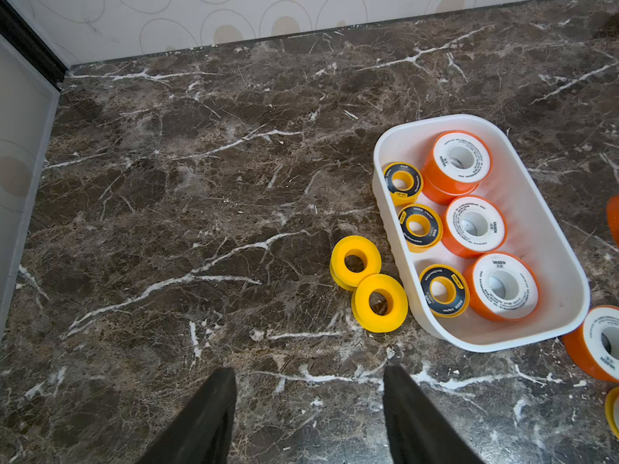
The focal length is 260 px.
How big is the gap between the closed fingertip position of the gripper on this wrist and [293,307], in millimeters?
217

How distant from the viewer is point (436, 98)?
0.422 meters

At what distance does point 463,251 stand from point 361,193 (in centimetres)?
14.2

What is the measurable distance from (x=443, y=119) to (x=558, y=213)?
198 mm

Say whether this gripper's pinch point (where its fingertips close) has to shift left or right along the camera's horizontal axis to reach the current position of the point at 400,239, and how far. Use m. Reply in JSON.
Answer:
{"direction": "right", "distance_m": 0.093}

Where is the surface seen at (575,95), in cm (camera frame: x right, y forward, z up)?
(42.6, 41.9, 20.5)

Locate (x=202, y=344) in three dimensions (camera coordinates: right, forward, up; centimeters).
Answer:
(-12.1, 29.7, -12.1)

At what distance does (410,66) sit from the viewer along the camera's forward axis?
1.473 ft

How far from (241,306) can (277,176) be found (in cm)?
17.4

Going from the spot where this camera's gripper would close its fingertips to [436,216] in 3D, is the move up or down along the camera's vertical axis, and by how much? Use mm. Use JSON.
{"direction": "up", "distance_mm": 68}

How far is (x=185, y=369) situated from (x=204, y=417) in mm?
261

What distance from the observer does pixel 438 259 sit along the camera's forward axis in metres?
0.325

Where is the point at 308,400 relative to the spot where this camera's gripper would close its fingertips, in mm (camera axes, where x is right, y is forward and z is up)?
(-1, 181, -117)

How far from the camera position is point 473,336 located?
0.924 feet

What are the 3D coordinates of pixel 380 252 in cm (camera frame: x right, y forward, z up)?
(9.1, 33.3, -2.4)

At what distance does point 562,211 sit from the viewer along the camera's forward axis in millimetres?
349

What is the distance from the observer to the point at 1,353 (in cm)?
29.6

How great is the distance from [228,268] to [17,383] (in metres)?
0.252

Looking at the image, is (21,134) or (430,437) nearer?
(430,437)

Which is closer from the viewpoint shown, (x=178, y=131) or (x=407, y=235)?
(x=407, y=235)

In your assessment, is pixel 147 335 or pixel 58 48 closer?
pixel 147 335

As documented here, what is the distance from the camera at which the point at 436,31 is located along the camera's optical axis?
47.9 centimetres

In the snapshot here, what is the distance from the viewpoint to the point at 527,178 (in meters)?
0.291

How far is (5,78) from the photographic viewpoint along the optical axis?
406mm

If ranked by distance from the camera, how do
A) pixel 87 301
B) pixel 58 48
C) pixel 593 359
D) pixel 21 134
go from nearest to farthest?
pixel 593 359 → pixel 87 301 → pixel 21 134 → pixel 58 48

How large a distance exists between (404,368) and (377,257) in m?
0.115

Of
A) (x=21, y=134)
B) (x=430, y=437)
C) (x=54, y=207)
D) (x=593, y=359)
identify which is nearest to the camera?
(x=430, y=437)
